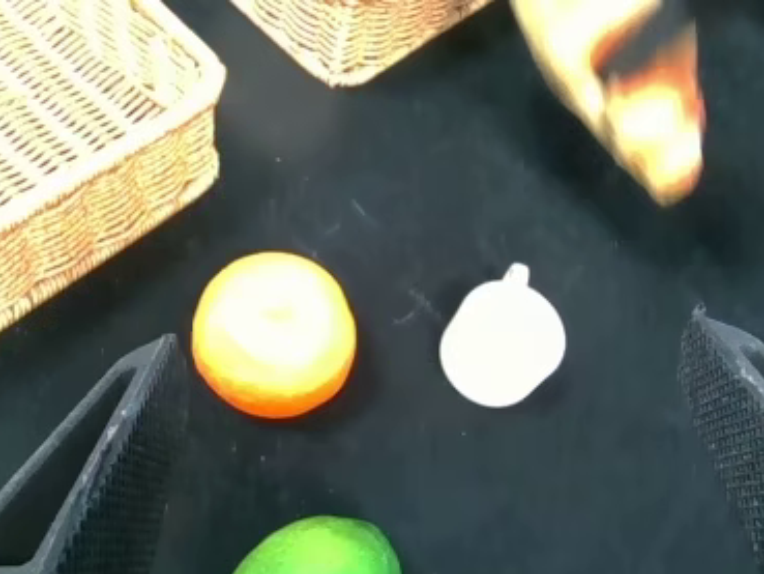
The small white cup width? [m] 0.062 m
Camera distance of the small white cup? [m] 0.321 m
